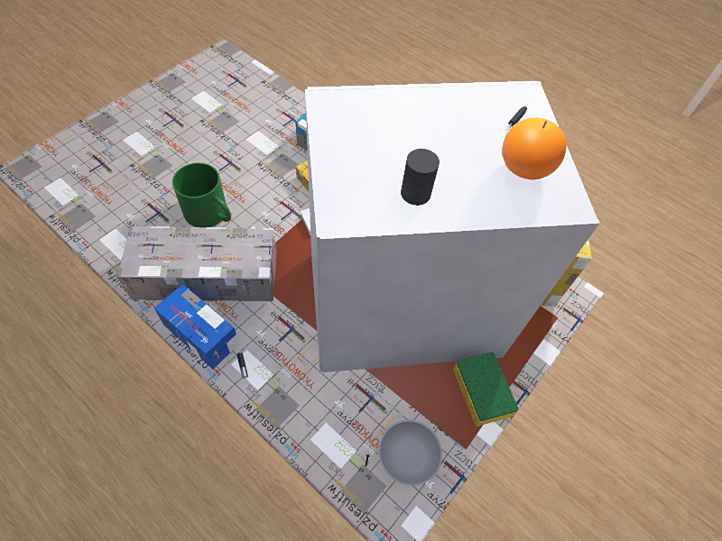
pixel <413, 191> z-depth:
0.597 meters
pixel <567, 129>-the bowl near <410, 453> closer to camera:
The bowl near <410, 453>
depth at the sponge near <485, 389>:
0.885 meters
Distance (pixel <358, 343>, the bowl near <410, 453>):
0.197 meters
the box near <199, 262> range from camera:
0.928 meters
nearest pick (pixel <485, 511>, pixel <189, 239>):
Pixel <189, 239>
